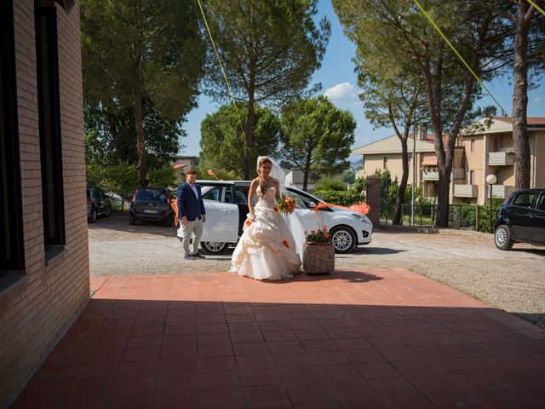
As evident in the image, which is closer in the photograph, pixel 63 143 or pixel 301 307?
pixel 63 143

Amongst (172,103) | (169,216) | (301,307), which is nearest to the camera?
(301,307)

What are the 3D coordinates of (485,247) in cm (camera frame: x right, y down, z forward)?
(597, 120, 1452)

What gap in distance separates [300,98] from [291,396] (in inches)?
835

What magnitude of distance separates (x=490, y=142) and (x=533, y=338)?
43.4 meters

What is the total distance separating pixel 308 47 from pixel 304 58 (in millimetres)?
495

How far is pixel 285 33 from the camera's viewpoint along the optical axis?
2183 centimetres

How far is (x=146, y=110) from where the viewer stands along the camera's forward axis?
30531 mm

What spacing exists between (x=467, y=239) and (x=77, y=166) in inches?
558

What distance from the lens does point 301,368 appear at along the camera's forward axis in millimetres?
4461

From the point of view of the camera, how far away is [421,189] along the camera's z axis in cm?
5384

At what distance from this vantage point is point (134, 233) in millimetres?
16969

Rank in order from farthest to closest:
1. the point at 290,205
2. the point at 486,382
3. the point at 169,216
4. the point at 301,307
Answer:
the point at 169,216 → the point at 290,205 → the point at 301,307 → the point at 486,382

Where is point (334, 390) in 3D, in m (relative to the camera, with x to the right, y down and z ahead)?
(0.48, 1.44, 4.01)

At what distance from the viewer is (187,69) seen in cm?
2295

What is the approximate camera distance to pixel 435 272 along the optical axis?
9.23 meters

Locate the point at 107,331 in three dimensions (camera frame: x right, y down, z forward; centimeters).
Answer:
(-174, 134, 547)

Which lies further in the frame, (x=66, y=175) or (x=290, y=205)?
(x=290, y=205)

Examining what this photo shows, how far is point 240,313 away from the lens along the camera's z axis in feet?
20.3

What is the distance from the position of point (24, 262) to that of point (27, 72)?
1568mm

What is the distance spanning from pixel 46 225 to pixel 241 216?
6735 mm

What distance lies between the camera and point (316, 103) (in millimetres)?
46156

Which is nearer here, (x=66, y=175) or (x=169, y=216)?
(x=66, y=175)
